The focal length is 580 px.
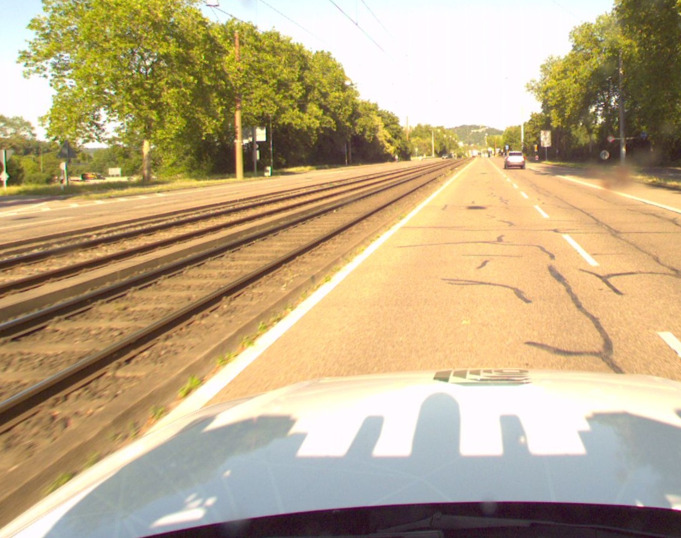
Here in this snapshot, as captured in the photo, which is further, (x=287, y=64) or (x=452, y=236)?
(x=287, y=64)

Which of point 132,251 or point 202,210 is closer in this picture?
point 132,251

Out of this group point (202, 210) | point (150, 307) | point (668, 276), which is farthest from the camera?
point (202, 210)

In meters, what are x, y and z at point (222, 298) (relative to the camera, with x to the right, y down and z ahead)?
(-1.25, 0.28, 7.28)

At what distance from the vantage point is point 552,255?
8.25m

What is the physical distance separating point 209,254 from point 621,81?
48077mm

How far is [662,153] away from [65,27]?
54064 millimetres

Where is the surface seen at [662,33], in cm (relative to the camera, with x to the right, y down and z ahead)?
(1833, -1299, 2880)

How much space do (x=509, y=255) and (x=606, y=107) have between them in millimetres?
59196

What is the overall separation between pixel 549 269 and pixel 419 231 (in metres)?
4.18

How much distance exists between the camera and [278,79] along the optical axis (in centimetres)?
6342

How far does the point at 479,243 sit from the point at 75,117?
39.0 metres

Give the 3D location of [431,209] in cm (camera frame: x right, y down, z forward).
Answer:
(246, -154, 1561)

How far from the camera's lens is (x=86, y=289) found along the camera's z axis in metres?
8.60

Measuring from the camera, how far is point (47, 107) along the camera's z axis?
137 feet

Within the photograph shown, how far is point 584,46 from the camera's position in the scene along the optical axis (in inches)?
2465

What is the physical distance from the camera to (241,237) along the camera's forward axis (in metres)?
11.8

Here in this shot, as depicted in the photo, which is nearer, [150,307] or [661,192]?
[150,307]

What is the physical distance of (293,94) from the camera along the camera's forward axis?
65951 millimetres

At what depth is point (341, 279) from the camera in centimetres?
747

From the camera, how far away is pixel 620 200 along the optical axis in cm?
1659

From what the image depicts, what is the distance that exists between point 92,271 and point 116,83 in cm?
3691

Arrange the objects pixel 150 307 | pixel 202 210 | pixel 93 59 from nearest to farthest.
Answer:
pixel 150 307 < pixel 202 210 < pixel 93 59
